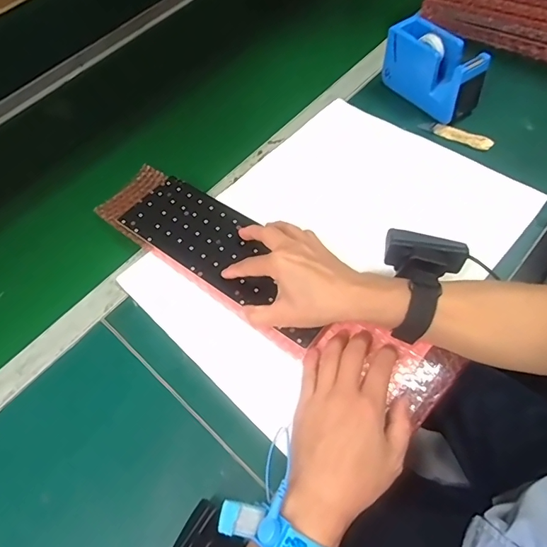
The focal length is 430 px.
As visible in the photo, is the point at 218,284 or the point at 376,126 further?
the point at 376,126

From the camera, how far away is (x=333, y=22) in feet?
3.761

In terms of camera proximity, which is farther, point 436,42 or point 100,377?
point 436,42

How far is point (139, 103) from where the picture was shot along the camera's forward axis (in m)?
0.982

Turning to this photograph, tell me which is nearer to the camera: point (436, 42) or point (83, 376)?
point (83, 376)

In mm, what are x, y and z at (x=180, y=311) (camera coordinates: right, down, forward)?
(-98, 40, 449)

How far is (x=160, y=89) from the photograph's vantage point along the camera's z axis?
1.004m

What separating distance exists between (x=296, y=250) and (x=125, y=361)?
8.11 inches

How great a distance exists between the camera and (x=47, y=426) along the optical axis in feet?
1.330

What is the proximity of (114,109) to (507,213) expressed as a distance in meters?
0.825

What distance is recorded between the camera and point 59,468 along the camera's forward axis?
0.384 metres

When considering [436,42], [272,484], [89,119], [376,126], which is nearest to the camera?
[272,484]

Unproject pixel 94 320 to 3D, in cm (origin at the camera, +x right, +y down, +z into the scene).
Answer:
(-19.3, 5.0, 46.3)

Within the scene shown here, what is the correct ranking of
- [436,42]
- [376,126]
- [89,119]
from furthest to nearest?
[89,119], [376,126], [436,42]

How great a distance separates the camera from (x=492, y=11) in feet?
1.957

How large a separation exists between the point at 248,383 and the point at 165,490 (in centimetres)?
11.1

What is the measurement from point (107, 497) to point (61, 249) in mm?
710

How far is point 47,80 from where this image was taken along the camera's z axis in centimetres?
72.8

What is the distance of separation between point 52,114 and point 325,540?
3.099 ft

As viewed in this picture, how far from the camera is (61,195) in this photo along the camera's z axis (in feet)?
3.094

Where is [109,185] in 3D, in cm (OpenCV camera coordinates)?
(-37.9, -20.3, 98.8)

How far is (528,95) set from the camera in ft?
1.827

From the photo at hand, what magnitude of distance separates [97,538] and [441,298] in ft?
1.131
